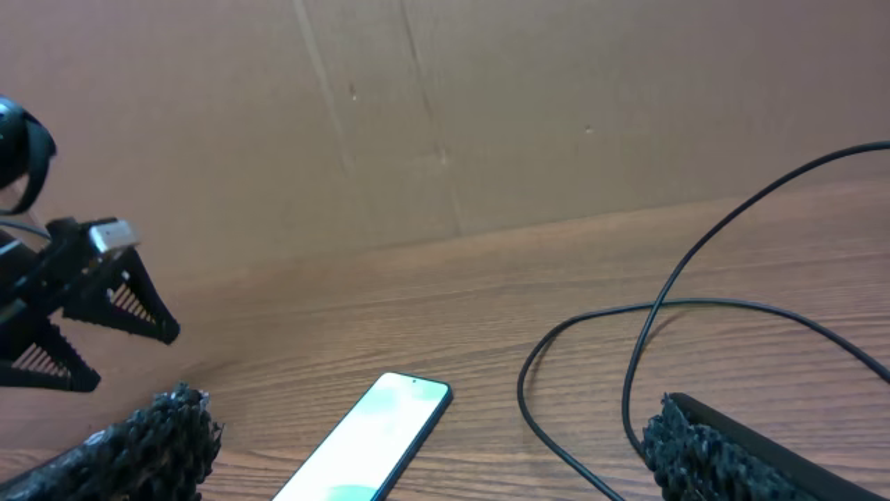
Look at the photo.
tcp to the phone located at 351,471 along the approach axis, how far
Tell me briefly.
Answer: Roughly 15.0cm ahead of the tips.
How far laterally do the gripper fingers have to travel to be aligned with the phone located at 351,471? Tell me briefly.
Answer: For the phone located at 351,471: 6.4cm left.
Identify whether the end effector should move up or down in the wrist image to point at the phone located at 351,471. Tell me briefly.
Answer: Down, toward the phone located at 351,471.
